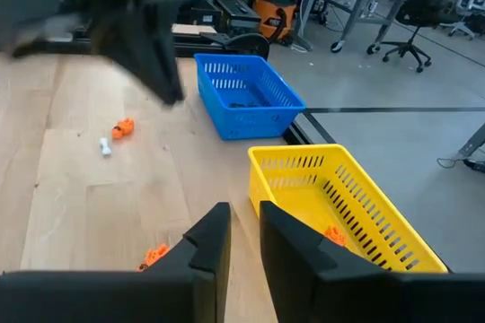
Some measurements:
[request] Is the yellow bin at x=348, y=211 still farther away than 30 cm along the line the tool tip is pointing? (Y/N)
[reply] N
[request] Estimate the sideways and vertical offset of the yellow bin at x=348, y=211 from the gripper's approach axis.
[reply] It's 12.5 cm right and 9.5 cm down.
